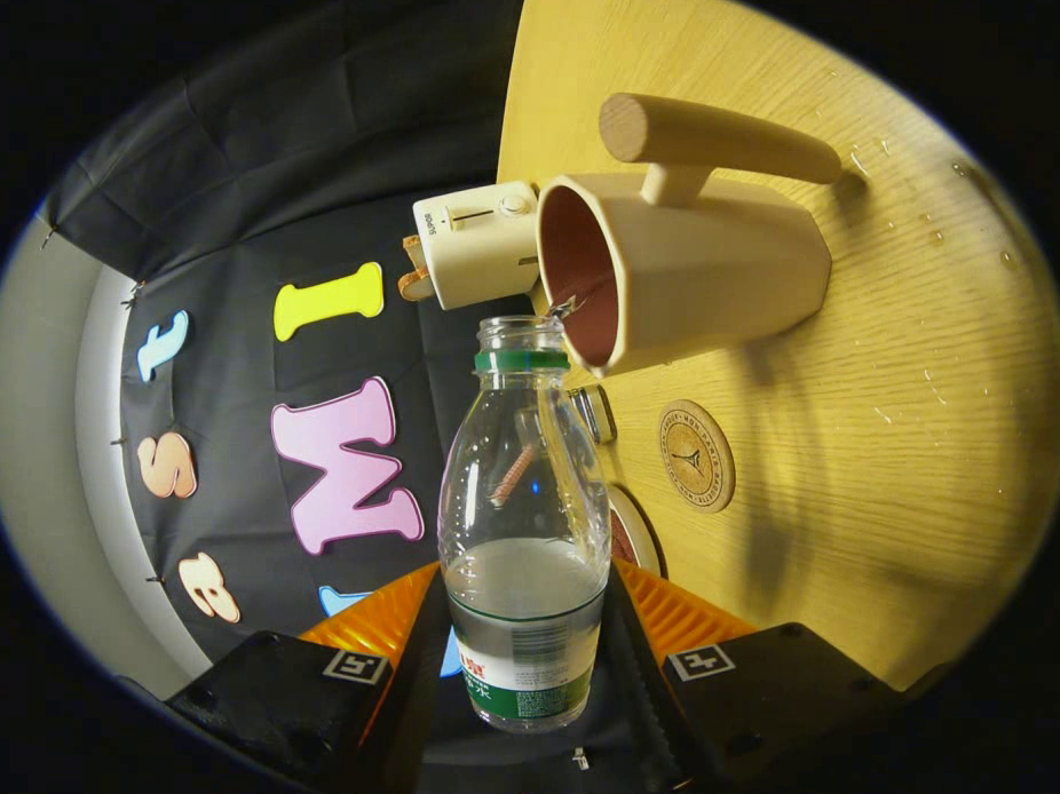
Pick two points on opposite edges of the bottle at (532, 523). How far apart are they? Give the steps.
Actual size ~ 5.5 cm
Opposite edges: (437, 529), (610, 519)
Size in the image = sqrt((610 - 437)**2 + (529 - 519)**2) = 173 px
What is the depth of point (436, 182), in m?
0.864
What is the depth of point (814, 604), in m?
0.148
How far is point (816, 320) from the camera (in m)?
0.130
